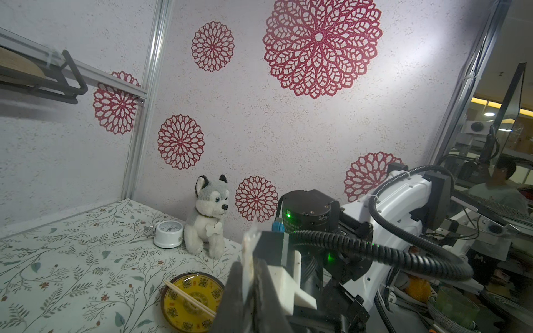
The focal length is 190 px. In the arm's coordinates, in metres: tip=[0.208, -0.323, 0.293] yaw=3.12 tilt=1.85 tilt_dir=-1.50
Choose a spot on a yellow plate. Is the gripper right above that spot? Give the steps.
Yellow plate: at (202, 286)
Where the gripper would land: (253, 270)
Offset right in the image ≈ -0.038 m
Offset up in the image ≈ 0.305 m (as if seen from straight overhead; perspective puts the point's pixel below the landing spot)
Image right, in the arm's axes = (cos(yaw), sin(yaw)) = (cos(3.12), sin(3.12)) = (-1.000, 0.022)
Image up, in the arm's axes = (-sin(yaw), cos(yaw)) = (-0.022, -1.000)
Move = offset right · image right + offset up · image up = -0.038 · (-1.000, 0.022) + 0.305 · (-0.022, -1.000) = (0.031, -0.306) m
Target = tip + move = (0.208, -0.323) + (0.031, -0.306) = (0.239, -0.629) m
Length of the move = √(0.031² + (-0.306)²) = 0.308 m
Lined up (within 0.02 m)? 0.308 ≥ 0.02, so no
